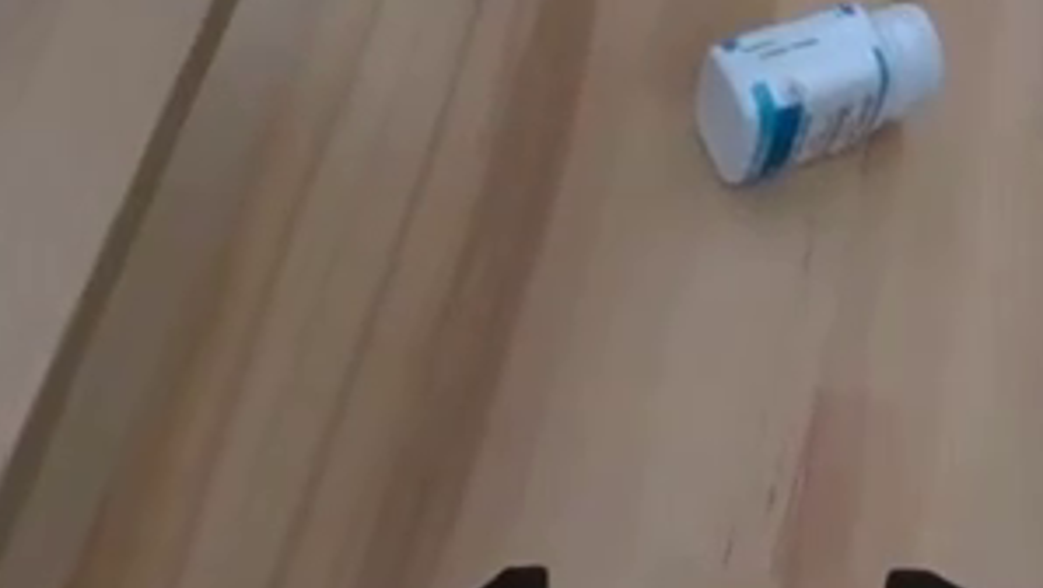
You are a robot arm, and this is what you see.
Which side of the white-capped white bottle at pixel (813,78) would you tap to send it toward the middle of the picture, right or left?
right
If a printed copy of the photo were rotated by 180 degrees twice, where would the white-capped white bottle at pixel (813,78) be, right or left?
right
